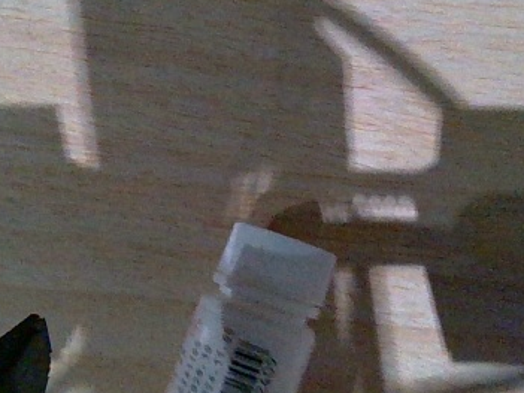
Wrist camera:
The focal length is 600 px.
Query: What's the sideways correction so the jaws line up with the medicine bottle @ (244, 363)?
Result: 0.7 centimetres left
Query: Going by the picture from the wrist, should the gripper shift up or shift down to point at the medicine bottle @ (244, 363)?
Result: Down
